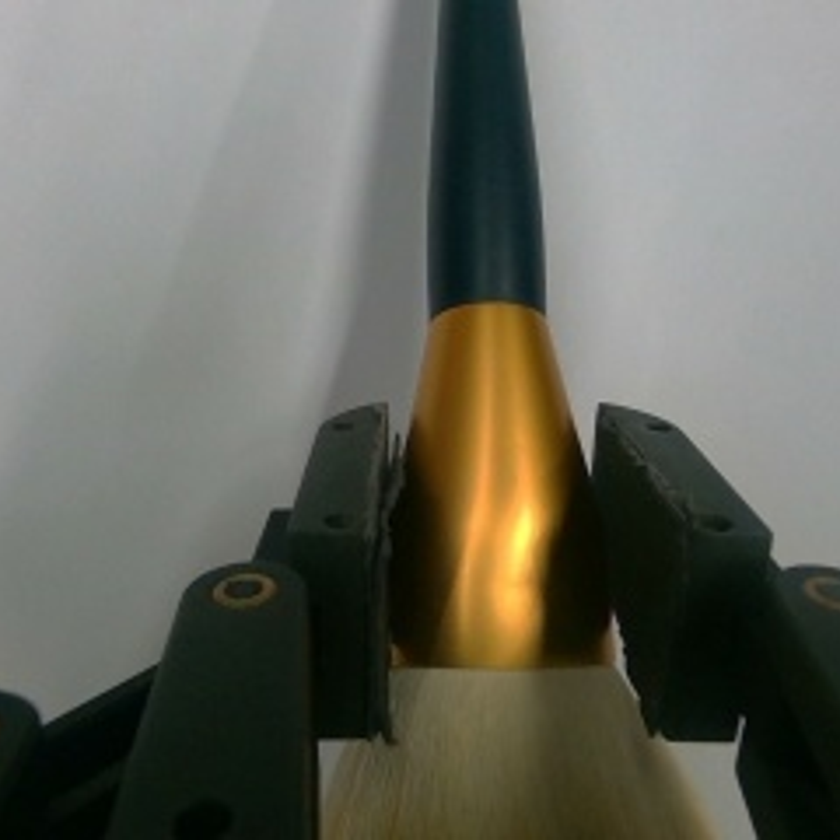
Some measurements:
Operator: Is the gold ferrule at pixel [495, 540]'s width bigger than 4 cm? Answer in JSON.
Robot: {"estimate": false}
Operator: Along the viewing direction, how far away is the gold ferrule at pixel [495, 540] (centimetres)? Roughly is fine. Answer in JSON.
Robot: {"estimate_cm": 8}
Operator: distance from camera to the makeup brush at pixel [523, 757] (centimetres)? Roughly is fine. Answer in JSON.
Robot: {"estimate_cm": 7}
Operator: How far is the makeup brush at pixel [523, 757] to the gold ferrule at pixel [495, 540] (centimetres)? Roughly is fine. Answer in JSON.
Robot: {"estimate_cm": 2}
